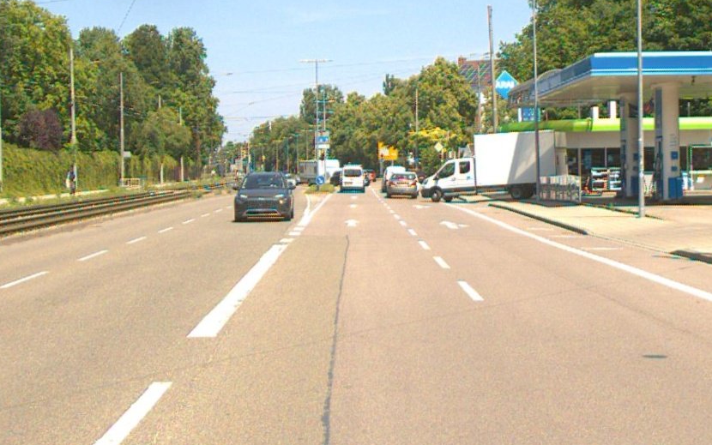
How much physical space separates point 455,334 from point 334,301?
355 cm

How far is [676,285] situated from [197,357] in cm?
982

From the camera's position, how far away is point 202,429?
8.04m

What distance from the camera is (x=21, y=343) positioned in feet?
41.2

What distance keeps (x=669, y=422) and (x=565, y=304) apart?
7431 millimetres

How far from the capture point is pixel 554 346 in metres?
12.2

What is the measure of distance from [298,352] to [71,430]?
12.8ft

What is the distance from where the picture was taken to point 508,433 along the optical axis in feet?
26.2

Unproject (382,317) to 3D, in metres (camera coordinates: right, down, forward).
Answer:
(0.27, 0.94, 14.38)

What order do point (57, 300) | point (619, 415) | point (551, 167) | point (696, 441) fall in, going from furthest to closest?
point (551, 167) > point (57, 300) > point (619, 415) > point (696, 441)

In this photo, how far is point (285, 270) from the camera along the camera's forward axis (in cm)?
2158

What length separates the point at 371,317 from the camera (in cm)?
1439

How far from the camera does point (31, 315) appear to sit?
15.3 metres

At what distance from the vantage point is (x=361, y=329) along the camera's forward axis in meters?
13.3

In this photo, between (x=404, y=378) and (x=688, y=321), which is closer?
(x=404, y=378)

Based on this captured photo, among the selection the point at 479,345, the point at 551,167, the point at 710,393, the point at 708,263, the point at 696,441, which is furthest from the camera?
the point at 551,167

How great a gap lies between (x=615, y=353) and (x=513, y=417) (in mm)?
3201

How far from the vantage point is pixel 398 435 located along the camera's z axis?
26.2ft

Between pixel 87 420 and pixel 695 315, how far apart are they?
823cm

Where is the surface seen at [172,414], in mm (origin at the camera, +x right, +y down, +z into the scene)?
(-1140, 1141, 8736)

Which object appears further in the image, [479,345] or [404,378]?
[479,345]

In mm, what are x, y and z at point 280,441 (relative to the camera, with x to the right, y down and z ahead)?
(-424, 1169, 7815)
